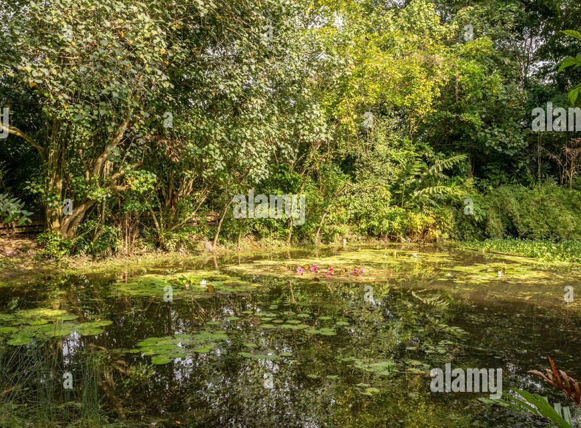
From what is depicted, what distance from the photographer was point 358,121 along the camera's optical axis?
13.4 m

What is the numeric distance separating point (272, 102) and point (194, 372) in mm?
7458

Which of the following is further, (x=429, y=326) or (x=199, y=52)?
(x=199, y=52)

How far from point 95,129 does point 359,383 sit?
640cm

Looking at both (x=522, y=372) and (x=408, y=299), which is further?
(x=408, y=299)

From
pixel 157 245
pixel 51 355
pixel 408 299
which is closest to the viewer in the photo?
pixel 51 355

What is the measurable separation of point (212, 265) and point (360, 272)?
293cm

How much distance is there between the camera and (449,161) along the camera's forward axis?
48.8 ft

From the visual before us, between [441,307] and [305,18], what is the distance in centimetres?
1005

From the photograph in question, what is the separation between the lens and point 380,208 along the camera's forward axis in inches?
531

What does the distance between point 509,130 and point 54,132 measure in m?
14.0

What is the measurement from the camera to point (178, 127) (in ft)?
27.4

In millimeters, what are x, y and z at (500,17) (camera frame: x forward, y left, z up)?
(16323, -7380, 6898)

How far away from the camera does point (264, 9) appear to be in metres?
8.86

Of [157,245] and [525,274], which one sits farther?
[157,245]

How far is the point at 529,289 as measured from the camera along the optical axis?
282 inches

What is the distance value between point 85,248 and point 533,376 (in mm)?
7754

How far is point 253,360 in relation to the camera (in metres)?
3.89

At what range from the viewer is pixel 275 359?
3951 mm

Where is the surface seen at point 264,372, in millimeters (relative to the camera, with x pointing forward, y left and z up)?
(3633, 226, -1339)

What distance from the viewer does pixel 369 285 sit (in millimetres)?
7423

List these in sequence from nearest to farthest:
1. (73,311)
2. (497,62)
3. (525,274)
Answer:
(73,311) < (525,274) < (497,62)

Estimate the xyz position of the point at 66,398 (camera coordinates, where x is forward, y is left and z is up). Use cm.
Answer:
(294, 157, -130)
